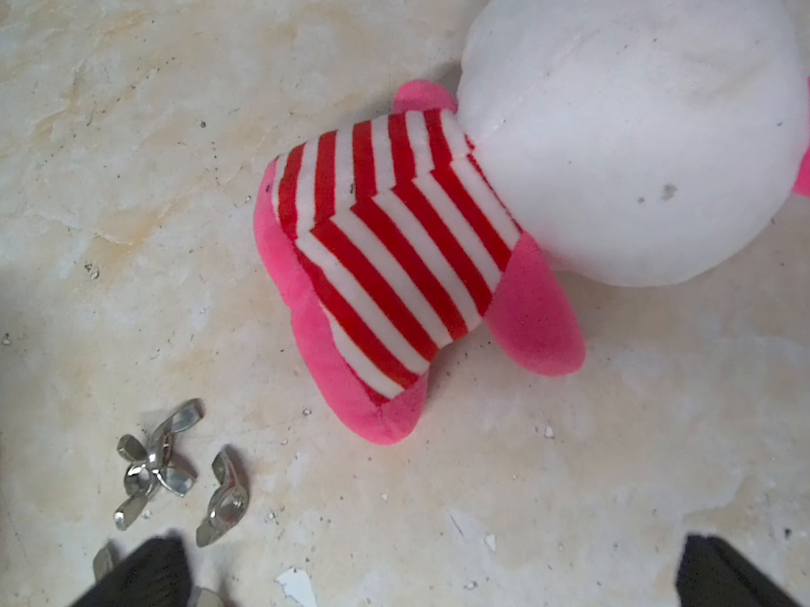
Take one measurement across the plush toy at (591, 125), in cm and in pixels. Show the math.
Actual span ≈ 16.6 cm
Edge pixels: (292, 314), (782, 5)
Apparent span = √((782 − 292)² + (314 − 5)²) = 579 px
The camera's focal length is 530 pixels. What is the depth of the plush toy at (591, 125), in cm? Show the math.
Distance from the camera = focal length × actual span / apparent span = 530 × 16.6 / 579 = 15.2 cm
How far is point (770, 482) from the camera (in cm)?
18.3
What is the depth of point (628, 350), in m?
0.202
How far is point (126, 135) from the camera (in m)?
0.282
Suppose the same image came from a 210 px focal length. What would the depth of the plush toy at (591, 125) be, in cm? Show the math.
Distance from the camera = focal length × actual span / apparent span = 210 × 16.6 / 579 = 6.0 cm
